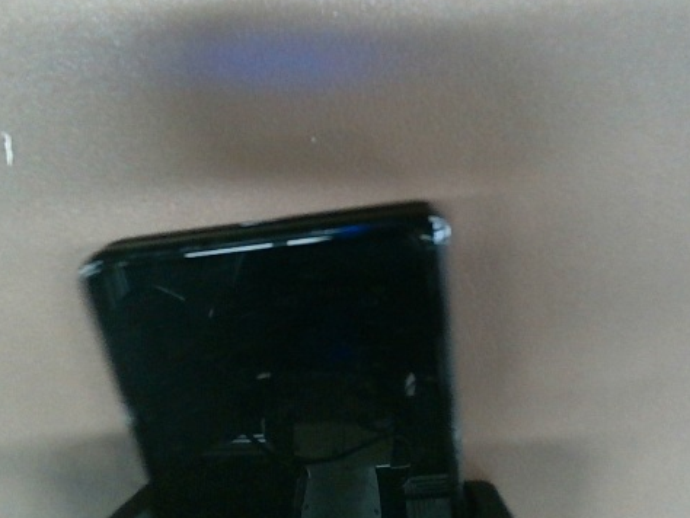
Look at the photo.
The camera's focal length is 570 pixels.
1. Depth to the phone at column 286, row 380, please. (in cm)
11.8 cm
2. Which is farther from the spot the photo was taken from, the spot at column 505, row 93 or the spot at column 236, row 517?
The spot at column 236, row 517
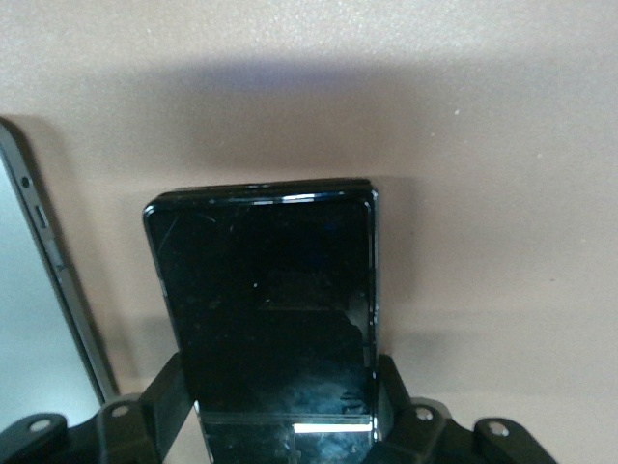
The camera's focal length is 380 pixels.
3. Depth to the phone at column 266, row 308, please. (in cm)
12.5 cm
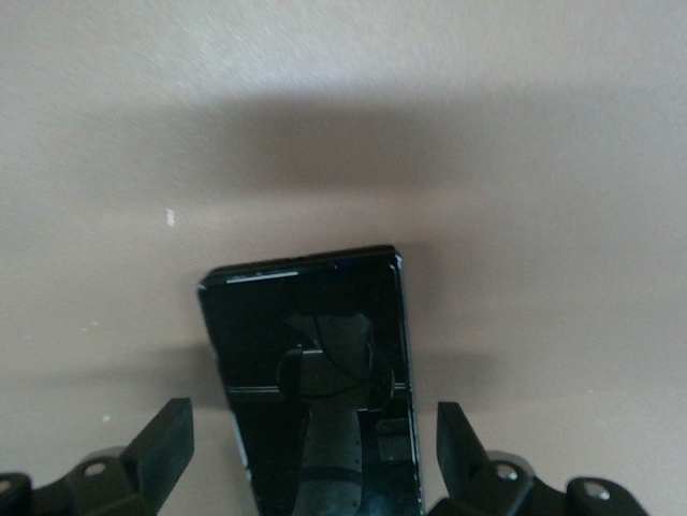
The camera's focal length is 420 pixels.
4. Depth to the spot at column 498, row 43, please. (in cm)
12.5 cm
